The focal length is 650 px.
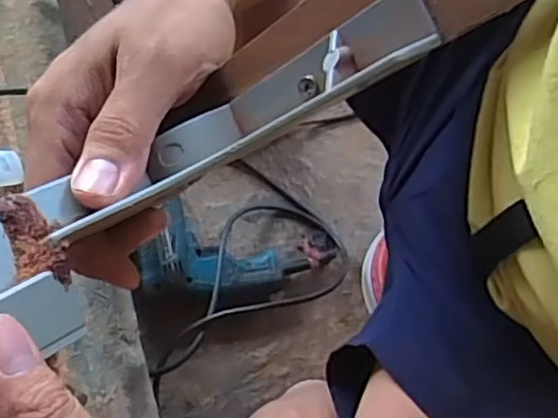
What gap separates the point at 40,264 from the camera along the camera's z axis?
208 mm

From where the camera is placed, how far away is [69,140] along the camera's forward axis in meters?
0.26

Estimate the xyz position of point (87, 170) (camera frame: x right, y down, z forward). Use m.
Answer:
(-0.070, -0.014, 0.232)

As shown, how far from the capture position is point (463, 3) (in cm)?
20.7

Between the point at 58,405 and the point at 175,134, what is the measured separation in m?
0.12

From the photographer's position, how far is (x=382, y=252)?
780 mm

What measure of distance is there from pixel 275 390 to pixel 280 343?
5.6 centimetres

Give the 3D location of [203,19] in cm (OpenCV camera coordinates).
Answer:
(-3.3, -7.6, 27.3)

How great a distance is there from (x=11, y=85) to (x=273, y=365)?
43.6cm

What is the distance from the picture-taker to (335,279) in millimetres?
820

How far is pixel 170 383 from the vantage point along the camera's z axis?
755 millimetres

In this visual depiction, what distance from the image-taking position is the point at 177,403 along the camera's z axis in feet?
2.47

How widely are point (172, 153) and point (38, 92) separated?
62mm

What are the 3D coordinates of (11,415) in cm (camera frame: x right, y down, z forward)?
(-7.8, 6.1, 17.7)

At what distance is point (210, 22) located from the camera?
275 millimetres

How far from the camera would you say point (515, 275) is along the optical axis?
0.41 meters
